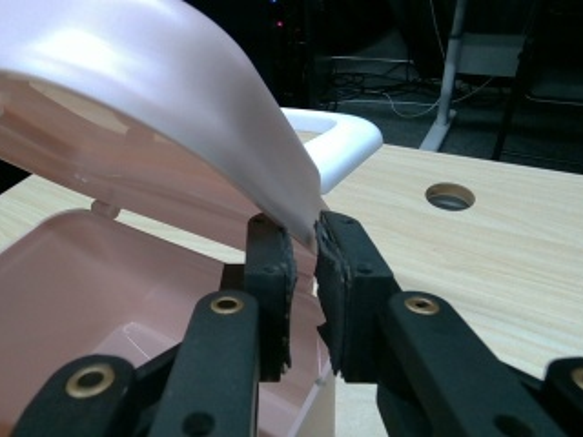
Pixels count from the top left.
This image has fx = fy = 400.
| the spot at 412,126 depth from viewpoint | 175.9 cm |
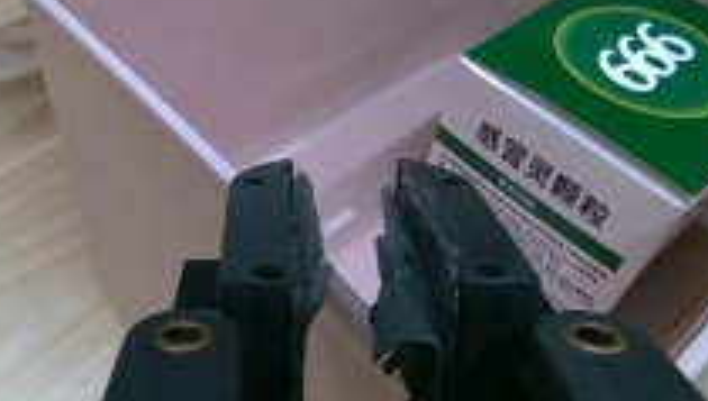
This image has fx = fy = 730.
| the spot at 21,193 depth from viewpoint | 26.4 cm |
